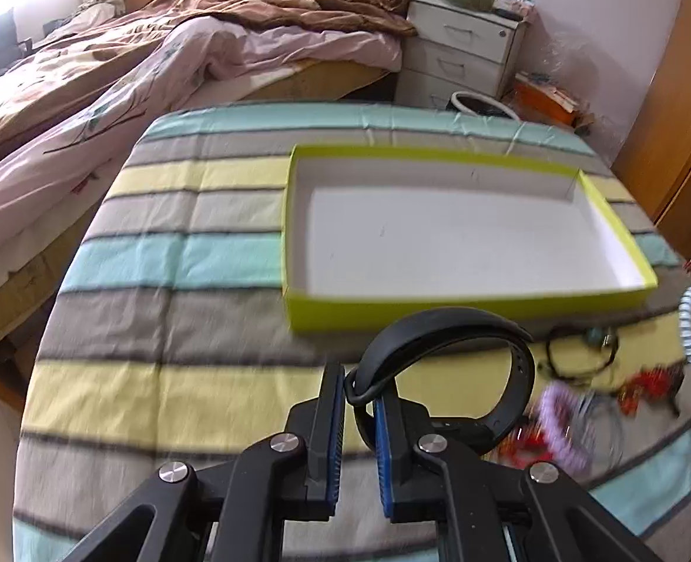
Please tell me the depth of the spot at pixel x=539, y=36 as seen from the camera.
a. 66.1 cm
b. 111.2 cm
b
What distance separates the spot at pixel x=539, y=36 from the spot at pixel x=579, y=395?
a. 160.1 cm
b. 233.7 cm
a
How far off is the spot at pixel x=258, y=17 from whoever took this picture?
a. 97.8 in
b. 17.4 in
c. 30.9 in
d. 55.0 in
c
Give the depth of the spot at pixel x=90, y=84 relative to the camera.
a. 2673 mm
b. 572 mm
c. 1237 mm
b
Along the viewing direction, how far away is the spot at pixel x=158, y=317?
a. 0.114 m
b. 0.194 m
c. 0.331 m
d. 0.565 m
b
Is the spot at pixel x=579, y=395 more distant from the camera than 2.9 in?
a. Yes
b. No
a
